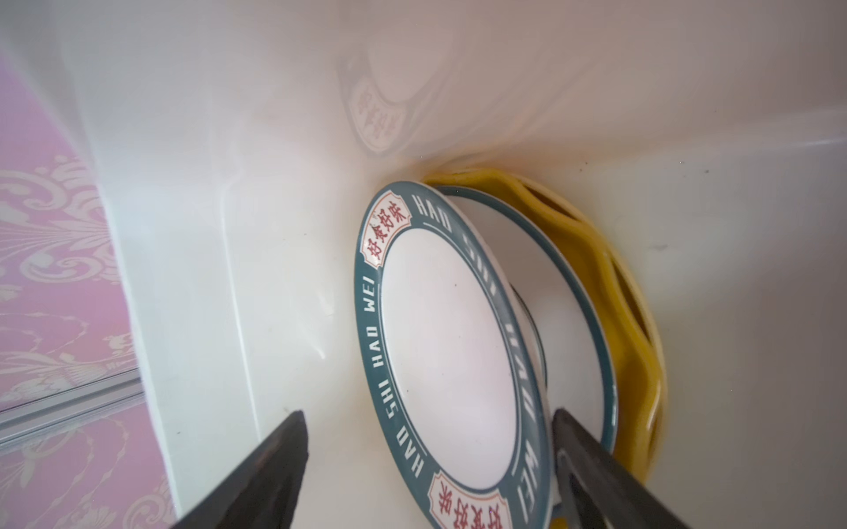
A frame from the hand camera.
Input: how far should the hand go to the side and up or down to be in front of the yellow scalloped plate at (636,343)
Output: right 8.0 centimetres and up 1.1 centimetres
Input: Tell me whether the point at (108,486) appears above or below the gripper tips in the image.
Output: below
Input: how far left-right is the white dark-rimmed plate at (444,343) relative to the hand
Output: right 1.2 centimetres
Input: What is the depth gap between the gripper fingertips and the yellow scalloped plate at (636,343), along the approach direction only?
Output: about 2.3 centimetres
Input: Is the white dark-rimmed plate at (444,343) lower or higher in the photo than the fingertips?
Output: higher
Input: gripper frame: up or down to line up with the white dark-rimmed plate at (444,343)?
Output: down
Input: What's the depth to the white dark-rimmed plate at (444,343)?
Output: about 16.1 centimetres
